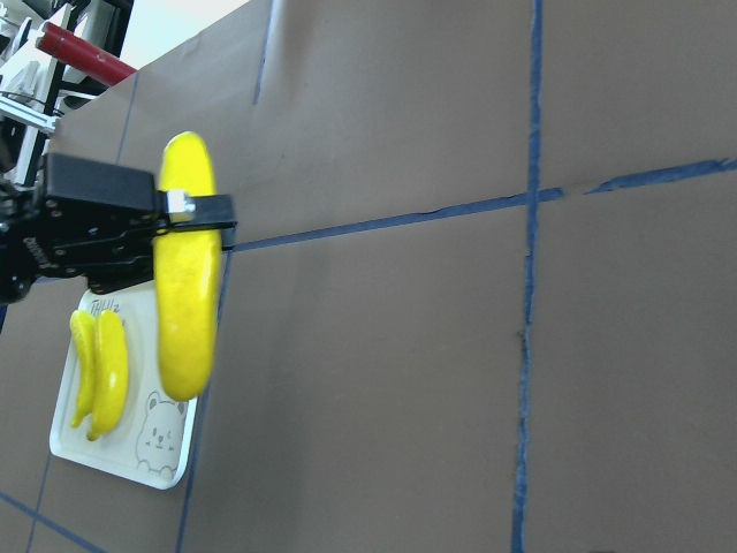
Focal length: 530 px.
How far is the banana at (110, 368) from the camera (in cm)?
77.5
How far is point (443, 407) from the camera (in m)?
0.432
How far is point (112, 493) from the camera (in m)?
0.715
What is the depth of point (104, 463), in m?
0.742
